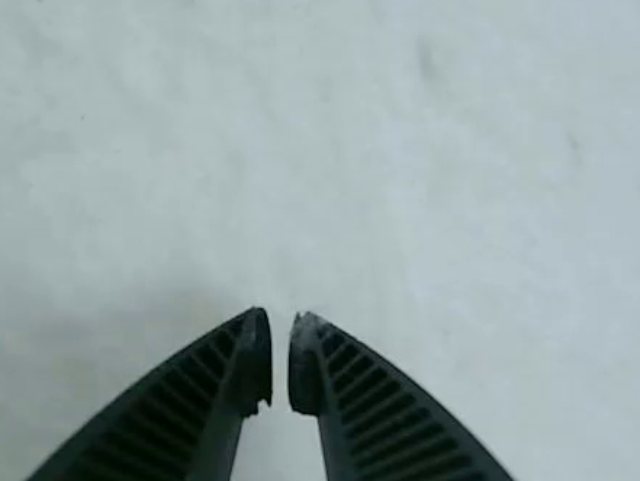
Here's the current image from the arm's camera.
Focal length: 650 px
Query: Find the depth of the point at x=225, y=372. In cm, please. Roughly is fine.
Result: Estimated at 12 cm.
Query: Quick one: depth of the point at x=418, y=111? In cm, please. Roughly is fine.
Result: About 19 cm.
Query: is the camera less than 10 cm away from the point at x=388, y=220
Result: nope
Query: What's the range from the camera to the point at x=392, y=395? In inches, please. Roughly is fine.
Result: Looks like 4 in.
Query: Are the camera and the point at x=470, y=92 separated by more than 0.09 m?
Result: yep
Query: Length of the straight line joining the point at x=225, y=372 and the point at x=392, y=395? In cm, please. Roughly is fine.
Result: 3 cm
